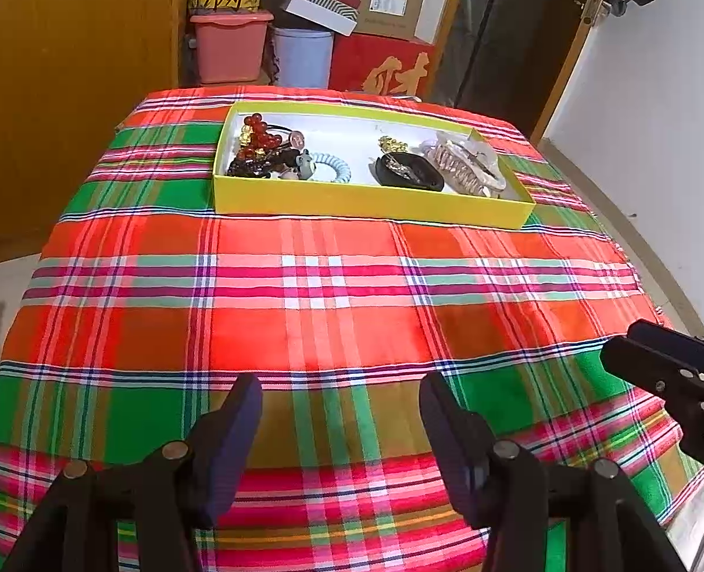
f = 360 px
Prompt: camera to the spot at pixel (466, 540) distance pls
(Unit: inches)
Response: 5.5in.

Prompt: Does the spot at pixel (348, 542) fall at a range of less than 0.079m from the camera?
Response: No.

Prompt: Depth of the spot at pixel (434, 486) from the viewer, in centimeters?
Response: 15.8cm.

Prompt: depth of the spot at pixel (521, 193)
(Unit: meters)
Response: 0.314m.

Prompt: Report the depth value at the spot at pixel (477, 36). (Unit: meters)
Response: 1.459m.

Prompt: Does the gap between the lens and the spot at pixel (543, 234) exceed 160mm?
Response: Yes.

